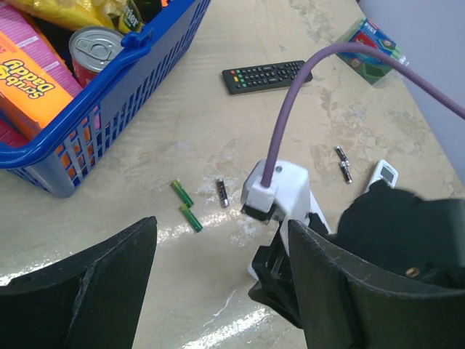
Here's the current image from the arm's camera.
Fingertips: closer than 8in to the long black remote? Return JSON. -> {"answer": false}
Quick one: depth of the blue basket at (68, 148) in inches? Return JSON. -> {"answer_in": 9.3}
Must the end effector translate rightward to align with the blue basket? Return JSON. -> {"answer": false}
